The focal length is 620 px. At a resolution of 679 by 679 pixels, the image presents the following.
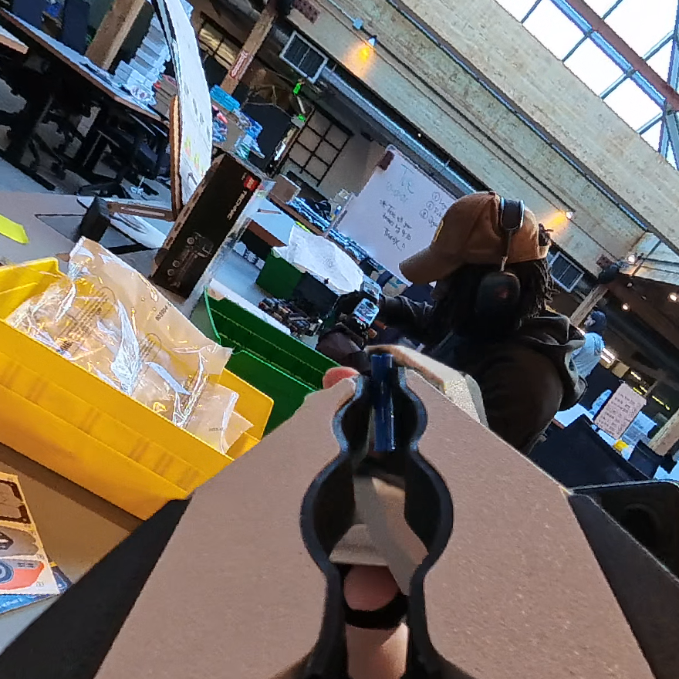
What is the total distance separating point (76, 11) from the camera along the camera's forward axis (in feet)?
18.57

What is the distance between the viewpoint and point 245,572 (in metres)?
0.08

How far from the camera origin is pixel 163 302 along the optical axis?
70.4 cm

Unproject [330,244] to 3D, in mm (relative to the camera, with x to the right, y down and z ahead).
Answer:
(-11, -267, 1938)

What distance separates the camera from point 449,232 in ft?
4.18

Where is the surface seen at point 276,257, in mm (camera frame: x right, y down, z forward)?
(-156, -207, 1762)

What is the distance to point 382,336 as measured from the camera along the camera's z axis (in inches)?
63.57

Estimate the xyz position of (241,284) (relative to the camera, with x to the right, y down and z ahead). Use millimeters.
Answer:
(-242, -128, 1681)

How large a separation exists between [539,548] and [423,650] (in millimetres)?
24

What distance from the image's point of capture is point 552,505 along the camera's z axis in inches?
3.47

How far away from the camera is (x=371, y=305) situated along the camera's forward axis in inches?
67.02

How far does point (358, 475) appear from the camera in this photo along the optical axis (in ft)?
0.45

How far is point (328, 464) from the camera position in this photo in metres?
0.10
